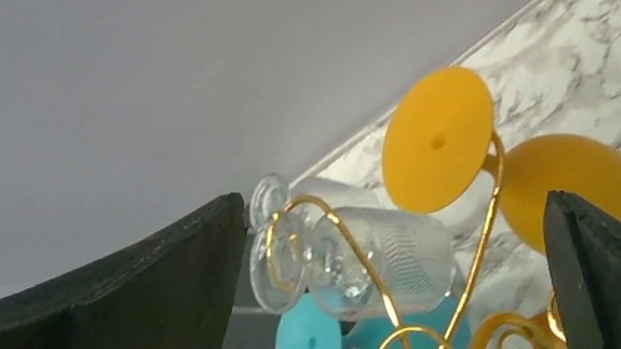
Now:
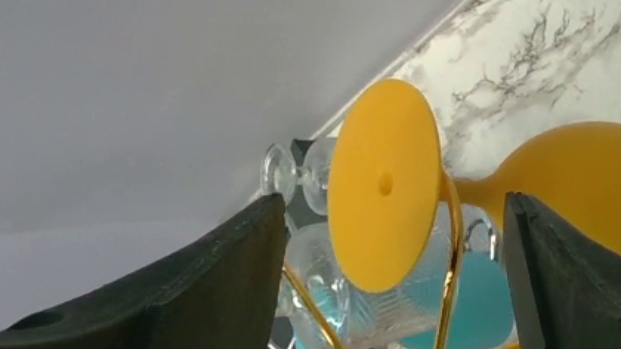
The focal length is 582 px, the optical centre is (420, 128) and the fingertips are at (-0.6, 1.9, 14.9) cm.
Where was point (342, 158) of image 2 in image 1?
[395, 130]
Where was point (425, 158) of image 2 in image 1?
[477, 124]
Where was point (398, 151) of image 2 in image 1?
[451, 119]
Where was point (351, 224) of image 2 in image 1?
[403, 168]
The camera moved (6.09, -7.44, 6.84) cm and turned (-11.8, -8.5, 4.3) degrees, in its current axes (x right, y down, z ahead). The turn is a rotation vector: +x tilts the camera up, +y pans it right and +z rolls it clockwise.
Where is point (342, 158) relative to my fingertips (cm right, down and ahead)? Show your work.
Same point in image 1: (395, 130)
Lens distortion: small
Without the rotation = (395, 130) rotated by (11.8, 8.5, -4.3) degrees = (478, 7)
Disparity in y = 7 - 158 = -151 px
Pixels from centre = 7 - 128 = -121 px
Depth = (focal length · move down - pixels from centre · move ahead) / disparity = (582 · (-7.44) - (-121) · 6.84) / (-151) = (-4330.08 - (-827.64)) / (-151) = -3502.44 / (-151) = 23.2 cm
Right of the camera = (x - centre x) · depth / focal length = (342 - 420) · 23.2 / 582 = -3.1 cm
Down from the camera = (y - centre y) · depth / focal length = (158 - 128) · 23.2 / 582 = 1.2 cm
Offset = (right, down, depth) - fingertips = (-3.1, 1.2, 23.2) - (-0.6, 1.9, 14.9) = (-2.5, -0.7, 8.3) cm
Between the fingers? no
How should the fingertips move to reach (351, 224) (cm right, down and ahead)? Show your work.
Same point in image 1: (403, 168)
Lens distortion: small
Without the rotation = (403, 168) rotated by (11.8, 8.5, -4.3) degrees = (489, 45)
Disparity in y = 45 - 224 = -179 px
Pixels from centre = 45 - 128 = -83 px
Depth = (focal length · move down - pixels from centre · move ahead) / disparity = (582 · (-7.44) - (-83) · 6.84) / (-179) = (-4330.08 - (-567.72)) / (-179) = -3762.36 / (-179) = 21.0 cm
Right of the camera = (x - centre x) · depth / focal length = (351 - 420) · 21.0 / 582 = -2.5 cm
Down from the camera = (y - centre y) · depth / focal length = (224 - 128) · 21.0 / 582 = 3.5 cm
Offset = (right, down, depth) - fingertips = (-2.5, 3.5, 21.0) - (-0.6, 1.9, 14.9) = (-1.9, 1.6, 6.1) cm
Between the fingers? no
